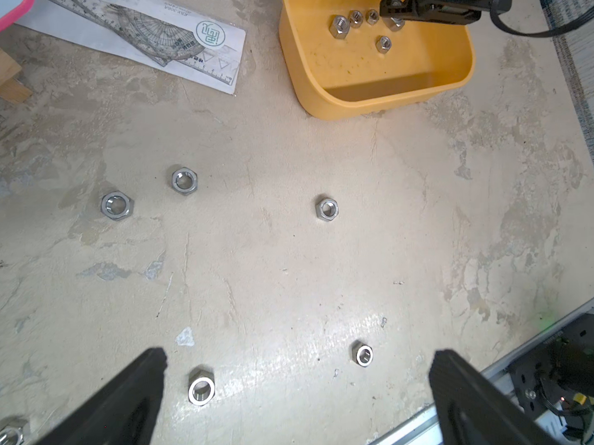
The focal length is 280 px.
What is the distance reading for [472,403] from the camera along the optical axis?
0.084m

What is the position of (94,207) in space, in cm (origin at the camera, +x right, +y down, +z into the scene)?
(-18.7, -1.4, 26.3)

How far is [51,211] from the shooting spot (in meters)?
0.253

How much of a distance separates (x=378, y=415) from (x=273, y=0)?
48.0 centimetres

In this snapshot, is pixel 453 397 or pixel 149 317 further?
pixel 149 317

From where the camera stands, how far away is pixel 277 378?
0.982 feet

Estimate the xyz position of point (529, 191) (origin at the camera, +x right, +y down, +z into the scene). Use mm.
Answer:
(376, -47, 438)

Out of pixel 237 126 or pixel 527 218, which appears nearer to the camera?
pixel 237 126

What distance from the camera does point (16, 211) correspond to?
0.805ft

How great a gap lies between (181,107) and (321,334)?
0.275 meters

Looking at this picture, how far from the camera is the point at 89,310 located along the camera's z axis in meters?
0.256

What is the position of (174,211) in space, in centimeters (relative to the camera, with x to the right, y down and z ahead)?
(-12.3, -1.1, 28.2)

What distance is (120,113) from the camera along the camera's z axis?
274 mm

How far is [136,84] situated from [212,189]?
12.4cm

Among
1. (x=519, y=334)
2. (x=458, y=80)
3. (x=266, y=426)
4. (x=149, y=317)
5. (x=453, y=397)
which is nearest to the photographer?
(x=453, y=397)

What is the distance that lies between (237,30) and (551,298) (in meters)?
0.576

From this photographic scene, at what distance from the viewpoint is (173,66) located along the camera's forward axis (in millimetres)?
288

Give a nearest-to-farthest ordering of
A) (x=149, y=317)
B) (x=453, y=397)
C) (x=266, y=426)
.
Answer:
(x=453, y=397)
(x=149, y=317)
(x=266, y=426)

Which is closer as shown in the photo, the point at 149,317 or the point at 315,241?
the point at 149,317

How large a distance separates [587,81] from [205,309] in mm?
759

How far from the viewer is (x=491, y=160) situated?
418mm

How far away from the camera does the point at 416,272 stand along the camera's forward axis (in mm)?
360

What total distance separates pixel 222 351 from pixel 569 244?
56.0 centimetres
